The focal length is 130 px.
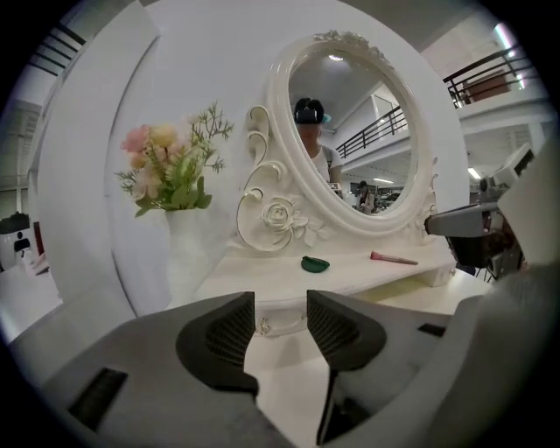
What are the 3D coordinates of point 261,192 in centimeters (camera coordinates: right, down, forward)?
(-3.6, -6.3, 25.9)

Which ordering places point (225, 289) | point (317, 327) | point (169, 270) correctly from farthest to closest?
point (169, 270) > point (225, 289) > point (317, 327)

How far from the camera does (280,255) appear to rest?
28.3 centimetres

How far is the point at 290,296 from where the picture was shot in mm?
161

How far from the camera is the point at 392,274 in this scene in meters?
0.195

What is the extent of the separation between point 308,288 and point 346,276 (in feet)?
0.251

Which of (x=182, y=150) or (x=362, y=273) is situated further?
(x=362, y=273)

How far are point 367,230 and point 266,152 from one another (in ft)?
0.931

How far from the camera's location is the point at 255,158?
0.249 meters

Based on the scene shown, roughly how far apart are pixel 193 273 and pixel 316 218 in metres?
0.263

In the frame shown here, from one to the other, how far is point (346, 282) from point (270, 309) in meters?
0.125

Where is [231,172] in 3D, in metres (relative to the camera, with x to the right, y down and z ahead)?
(-0.103, -0.111, 0.264)

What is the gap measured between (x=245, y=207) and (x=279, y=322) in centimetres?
21.3

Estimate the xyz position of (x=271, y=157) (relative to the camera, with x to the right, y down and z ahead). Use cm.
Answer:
(-1.5, -13.5, 24.7)

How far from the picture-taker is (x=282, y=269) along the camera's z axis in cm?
23.3

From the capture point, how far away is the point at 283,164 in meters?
0.247

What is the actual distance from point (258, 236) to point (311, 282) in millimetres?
139

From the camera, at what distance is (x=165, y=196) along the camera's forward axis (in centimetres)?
15.1

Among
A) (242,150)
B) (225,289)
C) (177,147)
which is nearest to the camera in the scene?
(177,147)

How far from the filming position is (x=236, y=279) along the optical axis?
0.649ft

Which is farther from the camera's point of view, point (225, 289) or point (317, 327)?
point (225, 289)

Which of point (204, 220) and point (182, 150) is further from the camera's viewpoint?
point (204, 220)

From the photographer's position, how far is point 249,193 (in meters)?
0.252
